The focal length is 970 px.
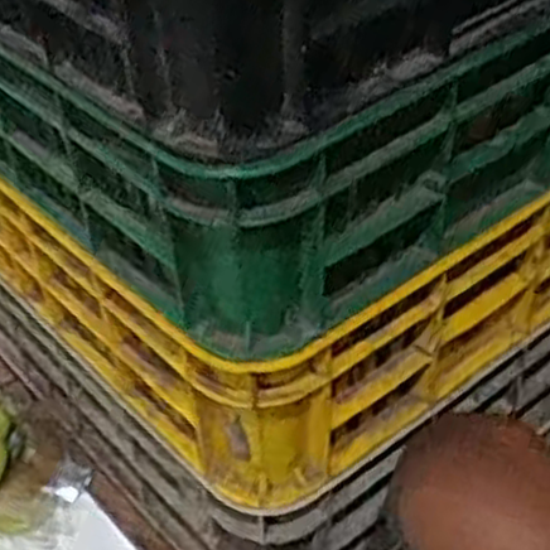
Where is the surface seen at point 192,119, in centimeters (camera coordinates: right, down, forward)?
(-4.0, -7.6, 46.6)

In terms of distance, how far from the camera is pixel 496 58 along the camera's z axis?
55.8cm

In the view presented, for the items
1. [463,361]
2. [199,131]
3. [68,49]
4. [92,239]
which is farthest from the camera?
[463,361]

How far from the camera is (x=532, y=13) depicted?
1.841ft

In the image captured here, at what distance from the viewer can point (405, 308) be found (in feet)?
2.007

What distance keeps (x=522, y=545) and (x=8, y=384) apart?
0.516 meters

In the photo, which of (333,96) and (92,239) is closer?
(333,96)

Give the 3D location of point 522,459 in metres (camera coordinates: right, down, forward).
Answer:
(0.132, 0.099, 0.551)

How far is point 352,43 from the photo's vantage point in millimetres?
490

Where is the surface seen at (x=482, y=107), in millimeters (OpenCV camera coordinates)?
(116, -95, 557)

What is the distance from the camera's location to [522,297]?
2.348 feet

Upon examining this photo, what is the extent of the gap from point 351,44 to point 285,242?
10.7 cm

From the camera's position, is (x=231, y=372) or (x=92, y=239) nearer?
(x=231, y=372)

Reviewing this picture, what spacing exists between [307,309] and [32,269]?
272 millimetres

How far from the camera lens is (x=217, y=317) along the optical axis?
550 millimetres

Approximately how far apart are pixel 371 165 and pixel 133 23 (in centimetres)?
14.9

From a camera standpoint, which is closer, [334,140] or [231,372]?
[334,140]

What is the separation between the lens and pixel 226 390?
0.571 m

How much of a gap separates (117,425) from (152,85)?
1.121 ft

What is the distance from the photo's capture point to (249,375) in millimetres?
549

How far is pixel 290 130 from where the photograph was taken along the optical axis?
0.475 metres

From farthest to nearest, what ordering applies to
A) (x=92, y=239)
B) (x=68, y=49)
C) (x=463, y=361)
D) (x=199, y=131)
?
(x=463, y=361) → (x=92, y=239) → (x=68, y=49) → (x=199, y=131)

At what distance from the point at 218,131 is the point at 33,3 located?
143mm
